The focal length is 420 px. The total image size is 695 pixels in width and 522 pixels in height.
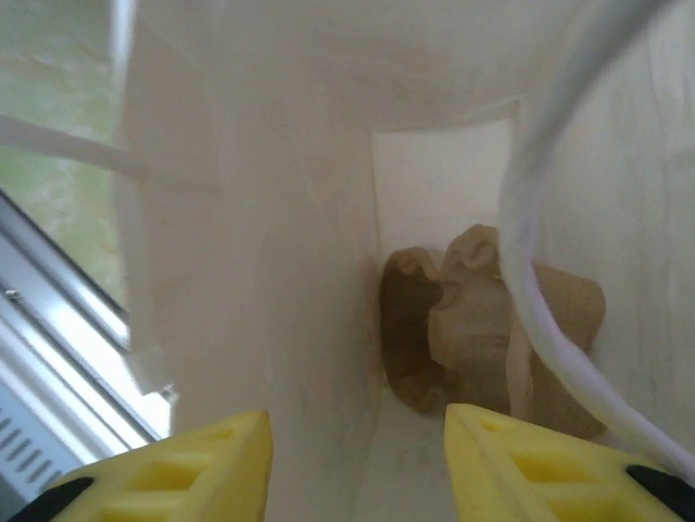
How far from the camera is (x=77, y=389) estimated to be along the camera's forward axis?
0.32 meters

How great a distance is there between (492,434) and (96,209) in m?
0.37

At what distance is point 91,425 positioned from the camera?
0.32 meters

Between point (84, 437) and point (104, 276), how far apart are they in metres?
0.12

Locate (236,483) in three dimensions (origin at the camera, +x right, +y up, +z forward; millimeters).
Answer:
(-19, -36, 69)

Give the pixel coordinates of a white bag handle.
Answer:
(525,263)

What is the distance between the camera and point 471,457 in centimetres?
7.4

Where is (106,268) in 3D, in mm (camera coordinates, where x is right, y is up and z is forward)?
(-199, -5, 342)

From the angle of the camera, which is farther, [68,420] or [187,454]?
[68,420]

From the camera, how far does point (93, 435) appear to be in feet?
1.03

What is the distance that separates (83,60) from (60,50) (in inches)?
0.87

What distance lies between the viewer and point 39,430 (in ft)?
1.02

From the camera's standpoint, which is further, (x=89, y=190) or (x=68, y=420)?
(x=89, y=190)

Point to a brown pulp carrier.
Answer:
[467, 326]

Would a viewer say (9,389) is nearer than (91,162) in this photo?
Yes

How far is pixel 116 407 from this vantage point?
319mm

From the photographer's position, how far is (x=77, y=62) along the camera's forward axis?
380mm

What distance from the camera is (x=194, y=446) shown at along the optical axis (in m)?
0.07

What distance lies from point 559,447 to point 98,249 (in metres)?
0.37
